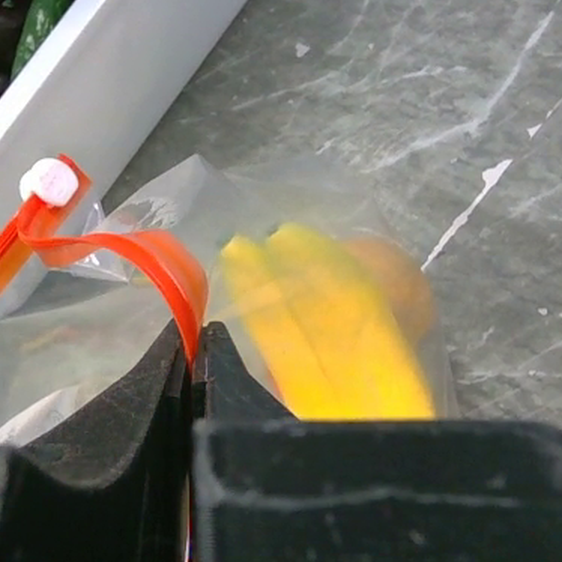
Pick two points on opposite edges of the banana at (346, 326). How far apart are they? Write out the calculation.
Physical size ~ 4.7 cm
Endpoints: (315, 343), (390, 305)
Size in the image = sqrt((390 - 315)**2 + (343 - 305)**2) = 84 px
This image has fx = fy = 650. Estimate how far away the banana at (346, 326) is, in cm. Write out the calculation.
Depth = focal length * physical size / size in the image = 650 * 4.7 / 84 = 36.4 cm
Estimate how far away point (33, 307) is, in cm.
50.4
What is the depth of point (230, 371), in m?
0.111
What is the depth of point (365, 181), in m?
0.437
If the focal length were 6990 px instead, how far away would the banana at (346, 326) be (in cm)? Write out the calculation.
Depth = focal length * physical size / size in the image = 6990 * 4.7 / 84 = 391.1 cm
